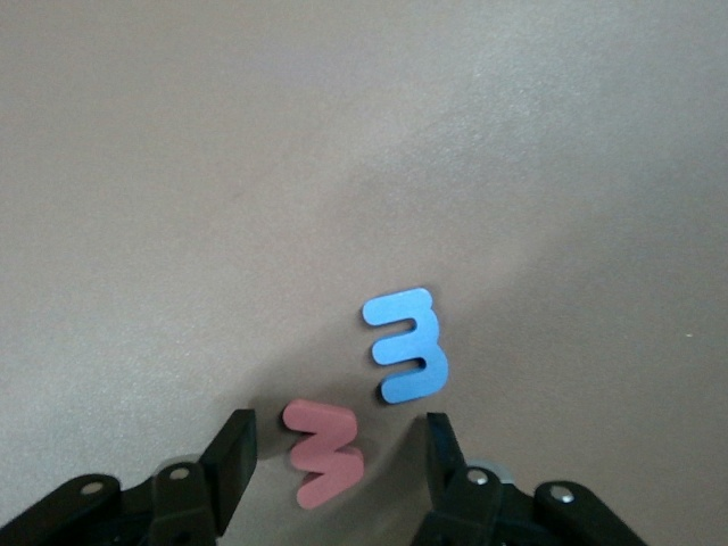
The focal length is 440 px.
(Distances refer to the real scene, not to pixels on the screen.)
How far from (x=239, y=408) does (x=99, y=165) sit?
99 mm

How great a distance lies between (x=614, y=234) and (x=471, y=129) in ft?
0.212

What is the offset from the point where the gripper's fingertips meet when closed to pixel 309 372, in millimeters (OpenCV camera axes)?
(-10, -29, -8)

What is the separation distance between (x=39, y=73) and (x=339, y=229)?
0.119 metres

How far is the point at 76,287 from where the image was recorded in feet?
0.505

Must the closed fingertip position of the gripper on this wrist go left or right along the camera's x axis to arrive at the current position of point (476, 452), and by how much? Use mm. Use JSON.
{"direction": "right", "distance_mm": 49}

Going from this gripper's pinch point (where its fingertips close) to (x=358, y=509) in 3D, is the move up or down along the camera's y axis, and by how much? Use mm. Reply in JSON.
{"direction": "down", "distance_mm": 20}

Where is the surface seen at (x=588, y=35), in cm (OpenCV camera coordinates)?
(8.0, -8.8, 15.9)

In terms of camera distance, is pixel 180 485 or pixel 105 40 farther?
pixel 105 40

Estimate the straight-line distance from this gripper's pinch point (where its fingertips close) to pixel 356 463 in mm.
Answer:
16

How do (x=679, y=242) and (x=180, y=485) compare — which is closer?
(x=180, y=485)

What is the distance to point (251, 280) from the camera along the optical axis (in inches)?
6.13

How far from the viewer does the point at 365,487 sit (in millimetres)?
157

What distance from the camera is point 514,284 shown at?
0.518 feet

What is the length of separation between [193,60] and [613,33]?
152 millimetres

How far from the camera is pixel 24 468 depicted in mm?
154

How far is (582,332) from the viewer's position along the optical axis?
158 millimetres

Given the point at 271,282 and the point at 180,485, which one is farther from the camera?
the point at 271,282

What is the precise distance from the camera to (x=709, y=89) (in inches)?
6.29

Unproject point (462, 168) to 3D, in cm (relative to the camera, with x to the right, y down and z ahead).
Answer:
(3.4, -3.9, 15.8)

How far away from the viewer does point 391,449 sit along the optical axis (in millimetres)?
157

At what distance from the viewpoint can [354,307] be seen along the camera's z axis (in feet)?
0.513

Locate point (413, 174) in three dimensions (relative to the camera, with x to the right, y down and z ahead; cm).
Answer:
(1.6, -3.7, 15.7)

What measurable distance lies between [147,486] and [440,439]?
0.083 m

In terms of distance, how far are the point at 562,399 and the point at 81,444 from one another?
0.172 m
